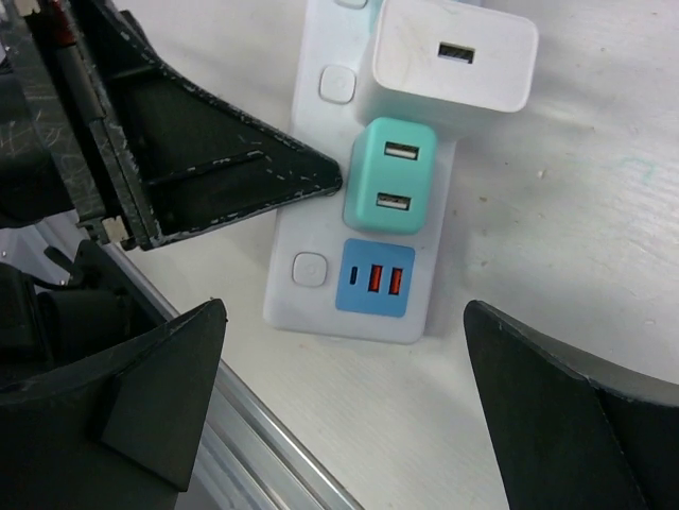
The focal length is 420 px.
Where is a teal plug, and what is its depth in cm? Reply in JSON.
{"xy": [389, 189], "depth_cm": 15.6}
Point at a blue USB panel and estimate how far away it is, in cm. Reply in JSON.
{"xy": [376, 277], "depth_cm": 18.9}
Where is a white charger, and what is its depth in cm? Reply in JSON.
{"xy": [454, 52], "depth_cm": 13.2}
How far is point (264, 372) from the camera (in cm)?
29.1
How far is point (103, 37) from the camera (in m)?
0.146
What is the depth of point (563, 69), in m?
0.189
